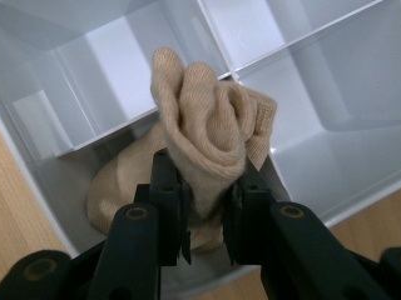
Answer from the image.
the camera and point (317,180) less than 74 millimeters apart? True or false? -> false
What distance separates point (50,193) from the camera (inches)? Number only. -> 3.3
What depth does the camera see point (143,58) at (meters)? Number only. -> 0.156
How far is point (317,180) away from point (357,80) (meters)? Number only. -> 0.062
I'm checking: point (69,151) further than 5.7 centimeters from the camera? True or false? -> true
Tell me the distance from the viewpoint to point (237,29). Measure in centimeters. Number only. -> 16.7
